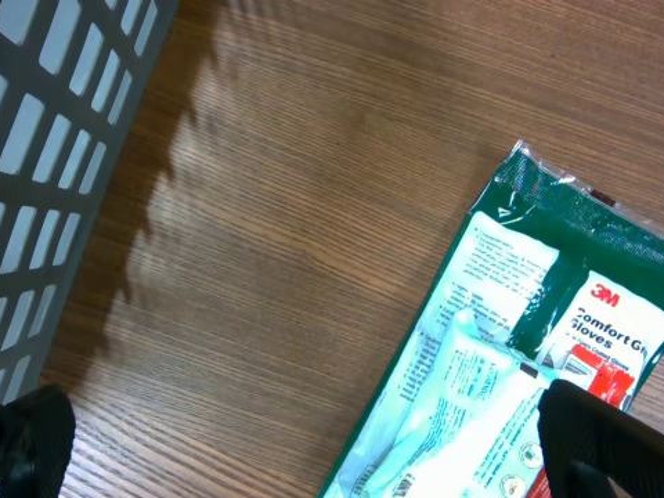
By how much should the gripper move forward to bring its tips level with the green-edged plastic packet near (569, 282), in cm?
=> Roughly 14.9cm
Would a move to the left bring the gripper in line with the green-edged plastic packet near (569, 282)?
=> No
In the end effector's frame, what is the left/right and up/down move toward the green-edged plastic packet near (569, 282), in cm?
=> 14.9cm right, 5.6cm down
